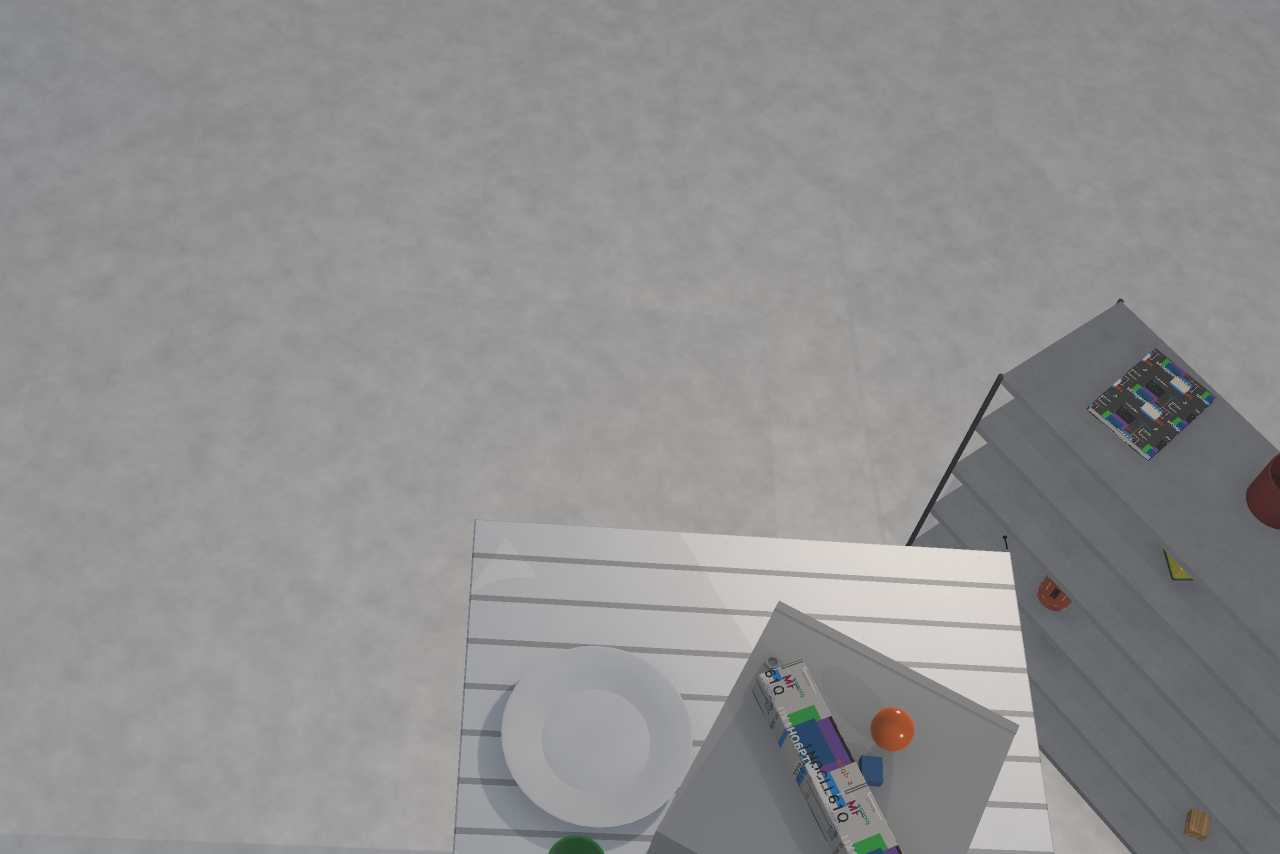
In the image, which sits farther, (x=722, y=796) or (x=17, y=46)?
(x=17, y=46)

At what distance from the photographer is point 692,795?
54.93 inches

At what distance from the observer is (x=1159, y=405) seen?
7.974ft

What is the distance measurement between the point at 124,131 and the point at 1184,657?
7.721 ft

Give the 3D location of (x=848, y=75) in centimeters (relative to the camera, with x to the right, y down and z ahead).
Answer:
(49.1, -82.8, 373.8)

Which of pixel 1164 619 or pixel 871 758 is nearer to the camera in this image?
pixel 871 758

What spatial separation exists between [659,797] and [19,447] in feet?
5.37

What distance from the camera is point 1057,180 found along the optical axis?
3.63 metres

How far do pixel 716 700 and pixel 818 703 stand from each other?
52.8 centimetres

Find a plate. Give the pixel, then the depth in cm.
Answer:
(597, 736), 188.7 cm

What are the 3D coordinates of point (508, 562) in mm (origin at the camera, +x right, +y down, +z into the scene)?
(-166, 171, 2004)

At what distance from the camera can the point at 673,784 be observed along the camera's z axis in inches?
72.69

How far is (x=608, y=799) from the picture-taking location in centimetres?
184.2

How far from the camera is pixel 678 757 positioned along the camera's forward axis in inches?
73.60

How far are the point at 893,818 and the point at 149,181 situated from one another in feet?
7.95

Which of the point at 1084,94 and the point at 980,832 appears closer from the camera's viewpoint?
the point at 980,832

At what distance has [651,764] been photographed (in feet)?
6.15

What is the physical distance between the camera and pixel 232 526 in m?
2.88
